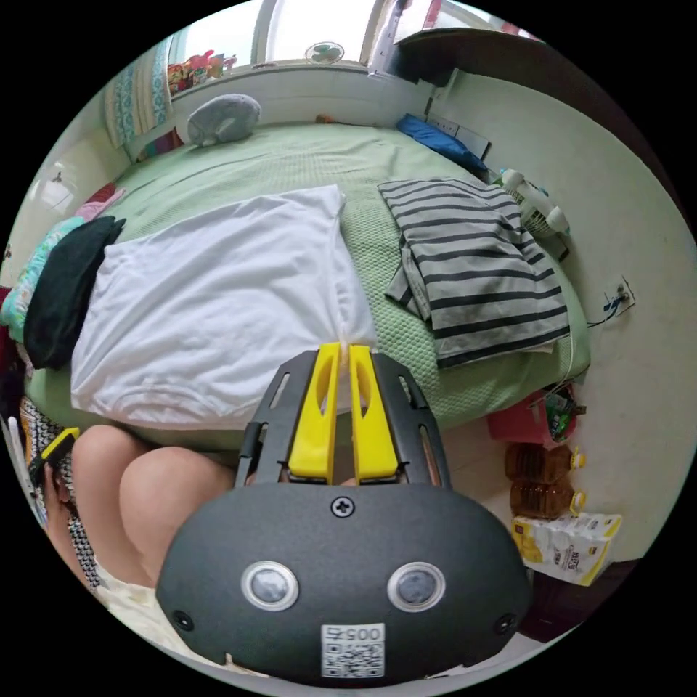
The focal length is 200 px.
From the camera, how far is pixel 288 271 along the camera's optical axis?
0.752 feet

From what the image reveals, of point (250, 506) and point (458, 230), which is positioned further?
point (458, 230)

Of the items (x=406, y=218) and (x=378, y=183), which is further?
(x=378, y=183)

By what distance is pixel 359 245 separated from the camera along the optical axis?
10.97 inches

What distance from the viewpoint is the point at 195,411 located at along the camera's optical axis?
17.9 cm

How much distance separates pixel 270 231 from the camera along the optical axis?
0.847 feet

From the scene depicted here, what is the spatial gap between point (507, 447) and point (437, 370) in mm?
821

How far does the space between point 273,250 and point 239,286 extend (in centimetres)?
6.7

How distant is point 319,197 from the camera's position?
0.265 meters

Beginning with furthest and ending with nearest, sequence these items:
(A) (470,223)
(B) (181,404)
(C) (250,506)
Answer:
(A) (470,223), (B) (181,404), (C) (250,506)

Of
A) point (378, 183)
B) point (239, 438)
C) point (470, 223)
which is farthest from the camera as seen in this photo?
point (378, 183)

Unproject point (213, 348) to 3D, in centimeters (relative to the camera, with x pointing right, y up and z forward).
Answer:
(-15.7, 0.3, 19.9)

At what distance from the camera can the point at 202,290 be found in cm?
22.3

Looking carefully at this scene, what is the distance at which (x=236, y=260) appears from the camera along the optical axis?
245 millimetres

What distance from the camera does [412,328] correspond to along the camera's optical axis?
247mm

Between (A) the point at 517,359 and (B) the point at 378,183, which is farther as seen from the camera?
(B) the point at 378,183

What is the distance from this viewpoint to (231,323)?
8.32 inches

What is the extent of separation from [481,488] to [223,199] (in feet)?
4.030

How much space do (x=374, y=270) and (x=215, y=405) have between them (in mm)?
258

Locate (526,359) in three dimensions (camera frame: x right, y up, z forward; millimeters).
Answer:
(283, -13, 253)

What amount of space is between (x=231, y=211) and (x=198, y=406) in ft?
1.063

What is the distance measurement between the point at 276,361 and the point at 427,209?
0.318 m

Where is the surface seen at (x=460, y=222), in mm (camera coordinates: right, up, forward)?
(171, 200, 252)
